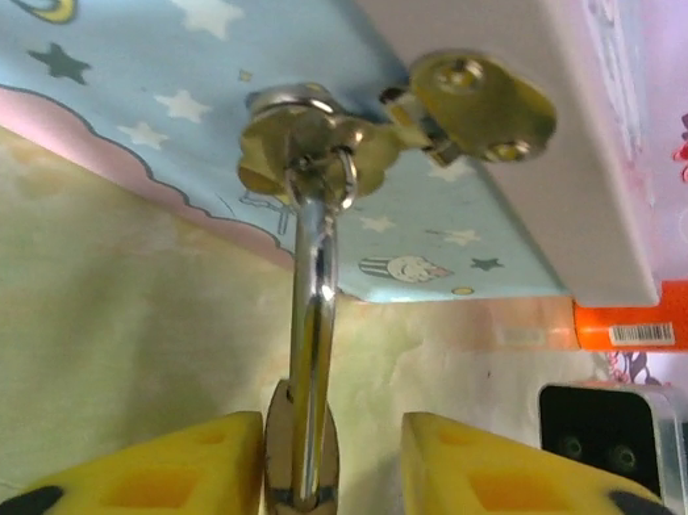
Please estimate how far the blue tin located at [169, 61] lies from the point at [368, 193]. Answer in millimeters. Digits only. 32
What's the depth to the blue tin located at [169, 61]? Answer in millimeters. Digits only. 55
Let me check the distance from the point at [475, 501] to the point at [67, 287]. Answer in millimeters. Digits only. 67
